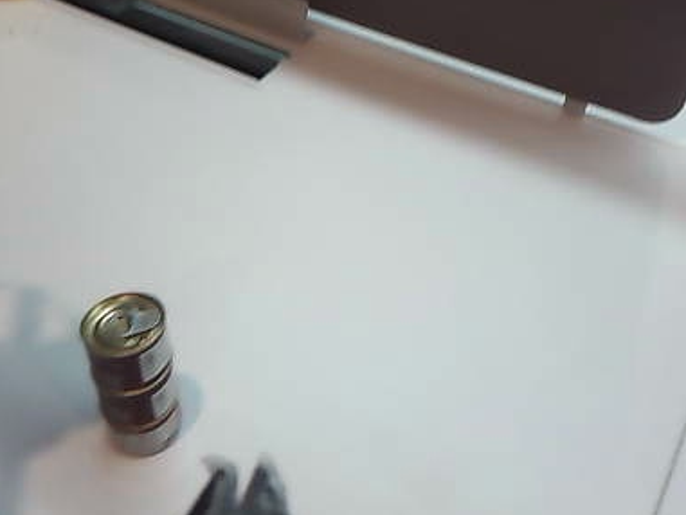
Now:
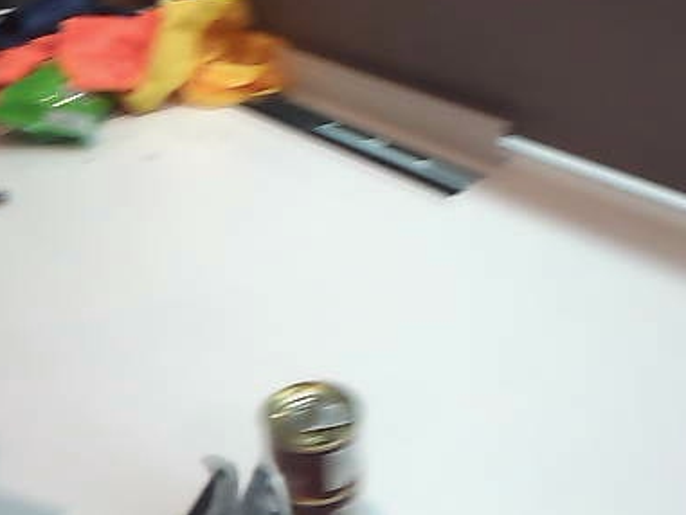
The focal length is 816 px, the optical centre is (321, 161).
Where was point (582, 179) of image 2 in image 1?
[378, 49]
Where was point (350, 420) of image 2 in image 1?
[159, 320]
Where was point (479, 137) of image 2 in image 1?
[284, 15]
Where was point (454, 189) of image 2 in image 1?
[263, 72]
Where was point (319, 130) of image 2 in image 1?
[129, 19]
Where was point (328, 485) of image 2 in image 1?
[144, 378]
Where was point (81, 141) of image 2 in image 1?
out of view
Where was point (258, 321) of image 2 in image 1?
[83, 224]
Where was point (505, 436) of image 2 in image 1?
[303, 301]
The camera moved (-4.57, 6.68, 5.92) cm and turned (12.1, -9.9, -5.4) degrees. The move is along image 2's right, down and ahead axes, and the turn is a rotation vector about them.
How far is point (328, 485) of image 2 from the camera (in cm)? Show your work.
Match in image 1: (144, 378)
Lens distortion: small
Without the rotation = (144, 378) rotated by (-12.1, 9.9, 5.4) degrees = (251, 556)
Shift in x = 251 - 328 = -77 px
Pixels from centre = 251 - 321 = -70 px
Depth = (focal length * move right - pixels from centre * move ahead) / shift = (816 * (-4.57) - (-70) * 5.92) / (-77) = (-3729.12 - (-414.4)) / (-77) = -3314.72 / (-77) = 43.0 cm
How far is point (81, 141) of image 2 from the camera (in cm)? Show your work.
Match in image 1: out of view, so can't triangulate
Depth ~ 98.7 cm
